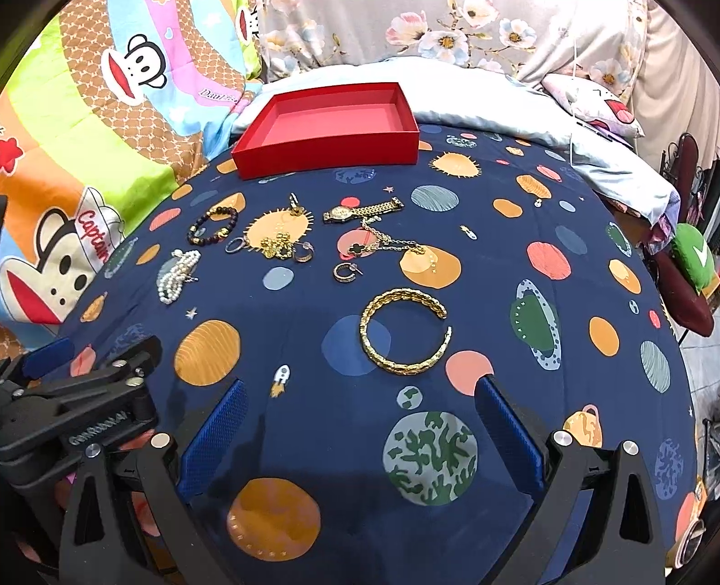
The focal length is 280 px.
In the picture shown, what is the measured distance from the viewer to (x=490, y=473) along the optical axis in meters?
0.12

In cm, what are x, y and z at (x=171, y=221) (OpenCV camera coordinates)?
(-24.6, -9.5, 29.9)

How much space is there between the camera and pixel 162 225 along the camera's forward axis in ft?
0.97

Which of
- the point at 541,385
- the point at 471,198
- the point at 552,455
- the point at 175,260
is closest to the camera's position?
the point at 552,455

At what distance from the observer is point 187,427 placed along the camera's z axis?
0.229ft

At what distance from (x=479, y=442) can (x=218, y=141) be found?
645mm

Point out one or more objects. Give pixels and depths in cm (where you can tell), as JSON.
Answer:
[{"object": "gold chain necklace", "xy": [392, 244]}, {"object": "navy planet-print bedspread", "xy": [518, 250], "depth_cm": 22.3}, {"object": "small hoop earring", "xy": [344, 271]}, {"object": "gold cuff bangle", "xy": [403, 333]}, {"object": "gold watch", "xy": [360, 210], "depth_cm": 26.9}]

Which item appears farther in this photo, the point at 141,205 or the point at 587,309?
the point at 141,205

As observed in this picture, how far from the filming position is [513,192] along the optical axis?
11.43 inches

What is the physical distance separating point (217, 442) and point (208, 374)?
0.328 ft

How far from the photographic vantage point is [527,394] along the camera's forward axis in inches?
5.57

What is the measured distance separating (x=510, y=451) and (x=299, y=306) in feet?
0.53

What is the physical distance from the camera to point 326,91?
0.44 metres

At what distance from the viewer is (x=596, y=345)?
0.15m

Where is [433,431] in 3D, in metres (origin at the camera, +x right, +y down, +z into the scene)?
(0.039, 0.075, 0.135)

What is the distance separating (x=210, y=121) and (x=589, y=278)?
676 mm

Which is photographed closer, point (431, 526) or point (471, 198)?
point (431, 526)

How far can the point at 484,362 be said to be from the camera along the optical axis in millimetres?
159
